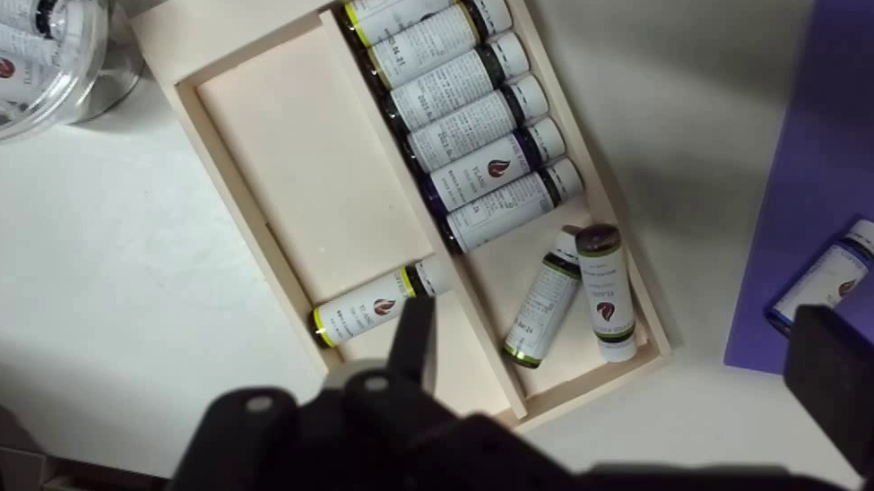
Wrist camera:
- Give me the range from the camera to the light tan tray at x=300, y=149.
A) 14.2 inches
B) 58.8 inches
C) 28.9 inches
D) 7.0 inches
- A)
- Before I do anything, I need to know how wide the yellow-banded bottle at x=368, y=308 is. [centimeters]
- 2.3 centimeters
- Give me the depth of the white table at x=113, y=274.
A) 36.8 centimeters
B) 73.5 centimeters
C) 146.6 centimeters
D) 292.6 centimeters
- A)
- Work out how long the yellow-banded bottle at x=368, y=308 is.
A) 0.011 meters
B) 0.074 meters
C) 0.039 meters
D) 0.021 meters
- B)
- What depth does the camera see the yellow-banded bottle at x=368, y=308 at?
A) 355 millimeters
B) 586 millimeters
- A)
